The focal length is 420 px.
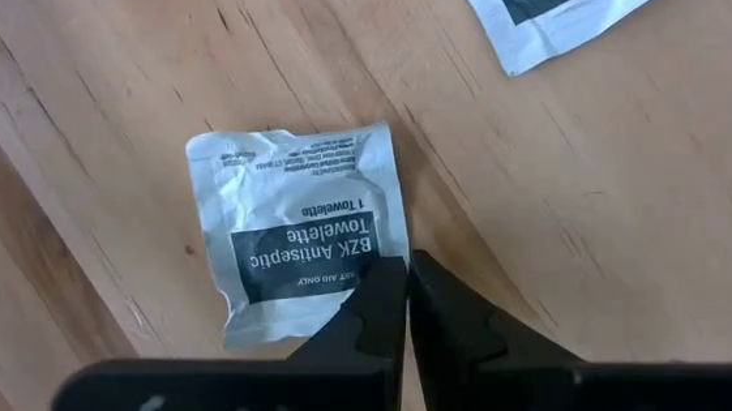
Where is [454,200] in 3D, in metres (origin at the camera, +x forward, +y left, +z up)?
(0.098, -0.021, 0.001)

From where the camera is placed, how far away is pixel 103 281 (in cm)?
11.2

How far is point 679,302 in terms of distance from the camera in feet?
0.31

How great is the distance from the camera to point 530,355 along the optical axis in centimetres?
5.8

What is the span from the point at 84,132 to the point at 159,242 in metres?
0.03

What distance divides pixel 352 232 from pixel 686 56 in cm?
8.1

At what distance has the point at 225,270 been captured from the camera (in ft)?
0.31

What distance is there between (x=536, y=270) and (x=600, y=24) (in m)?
0.06

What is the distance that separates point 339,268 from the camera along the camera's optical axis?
0.09 metres

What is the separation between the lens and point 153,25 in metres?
0.10

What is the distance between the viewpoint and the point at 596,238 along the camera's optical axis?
9.5 cm

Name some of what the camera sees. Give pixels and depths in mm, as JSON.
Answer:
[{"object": "antiseptic towelette sachet", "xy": [296, 245], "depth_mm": 94}]

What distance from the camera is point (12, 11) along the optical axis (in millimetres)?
107

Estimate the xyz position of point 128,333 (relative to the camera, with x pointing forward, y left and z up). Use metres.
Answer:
(0.112, 0.063, -0.034)

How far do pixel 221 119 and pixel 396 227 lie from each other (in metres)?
0.05
